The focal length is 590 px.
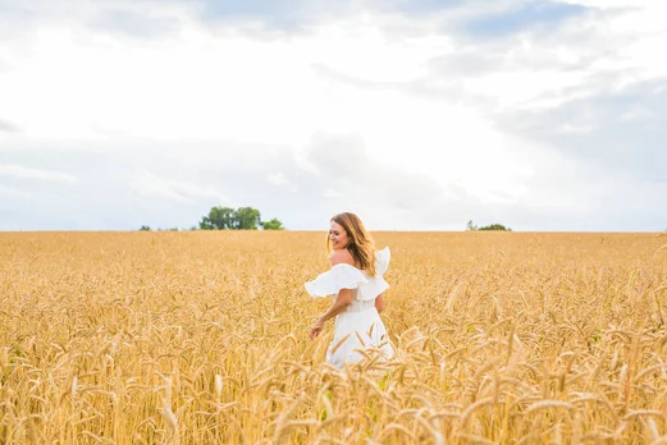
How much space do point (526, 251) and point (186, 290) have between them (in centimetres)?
1526

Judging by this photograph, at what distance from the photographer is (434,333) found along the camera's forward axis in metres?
3.80

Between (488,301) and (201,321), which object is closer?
(201,321)

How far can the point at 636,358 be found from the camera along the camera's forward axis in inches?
123

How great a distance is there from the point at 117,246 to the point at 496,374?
24065 millimetres

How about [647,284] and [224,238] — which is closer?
[647,284]

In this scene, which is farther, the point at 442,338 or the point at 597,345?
the point at 442,338

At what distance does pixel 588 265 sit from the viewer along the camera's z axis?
13401 millimetres

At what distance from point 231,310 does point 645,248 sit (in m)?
20.3

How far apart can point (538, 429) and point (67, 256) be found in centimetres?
1882

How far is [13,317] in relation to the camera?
6026mm

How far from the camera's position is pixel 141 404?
12.5ft

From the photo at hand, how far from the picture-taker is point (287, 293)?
25.9ft

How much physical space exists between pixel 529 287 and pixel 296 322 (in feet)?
12.9

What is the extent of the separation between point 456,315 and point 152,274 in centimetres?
701

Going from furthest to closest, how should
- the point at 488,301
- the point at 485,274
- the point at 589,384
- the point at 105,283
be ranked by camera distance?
the point at 485,274
the point at 105,283
the point at 488,301
the point at 589,384

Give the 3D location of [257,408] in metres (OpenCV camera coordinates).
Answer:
(-0.37, 0.90, 2.86)

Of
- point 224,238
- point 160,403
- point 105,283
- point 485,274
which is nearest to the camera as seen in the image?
point 160,403

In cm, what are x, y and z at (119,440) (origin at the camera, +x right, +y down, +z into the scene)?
(-123, 126, 342)

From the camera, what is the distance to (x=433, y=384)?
10.7 ft

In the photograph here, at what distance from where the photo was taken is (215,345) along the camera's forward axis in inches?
186

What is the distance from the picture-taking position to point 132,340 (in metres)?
4.77

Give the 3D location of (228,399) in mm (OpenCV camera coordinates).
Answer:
(-723, 1223, 4069)
